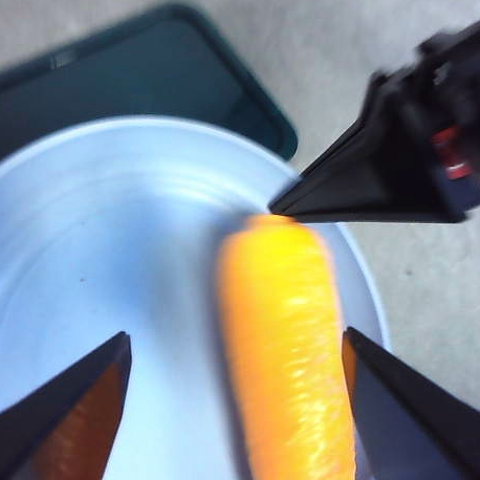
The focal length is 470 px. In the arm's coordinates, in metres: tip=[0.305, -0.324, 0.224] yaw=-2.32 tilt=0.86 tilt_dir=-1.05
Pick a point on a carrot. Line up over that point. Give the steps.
Carrot: pixel (289, 335)
Where the gripper would land: (137, 414)
Gap right in the picture ~ 0.050 m
Gap up in the picture ~ 0.023 m
Picture right, in the arm's axes = (cos(yaw), sin(yaw)) = (cos(-2.32), sin(-2.32)) = (-0.681, -0.732)
Picture up, in the arm's axes = (-sin(yaw), cos(yaw)) = (0.732, -0.681)
Move = gap right * picture right + gap up * picture up = 0.050 * (-0.681, -0.732) + 0.023 * (0.732, -0.681) = (-0.017, -0.052) m
Target = tip + move = (0.305, -0.324) + (-0.017, -0.052) = (0.288, -0.376) m
Length of the move = sqrt((-0.017)**2 + (-0.052)**2) = 0.055 m
Lined up before moving (within 0.02 m)? 0.055 >= 0.02, so no
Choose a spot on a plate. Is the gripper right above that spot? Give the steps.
Plate: pixel (85, 239)
Where the gripper would land: (137, 414)
Gap right in the picture ~ -0.044 m
Gap up in the picture ~ 0.074 m
Picture right, in the arm's axes = (cos(yaw), sin(yaw)) = (cos(-2.32), sin(-2.32)) = (-0.681, -0.732)
Picture up, in the arm's axes = (-sin(yaw), cos(yaw)) = (0.732, -0.681)
Move = gap right * picture right + gap up * picture up = -0.044 * (-0.681, -0.732) + 0.074 * (0.732, -0.681) = (0.084, -0.018) m
Target = tip + move = (0.305, -0.324) + (0.084, -0.018) = (0.389, -0.342) m
Length of the move = sqrt(0.084**2 + (-0.018)**2) = 0.086 m
Lined up (within 0.02 m)? 0.086 >= 0.02, so no
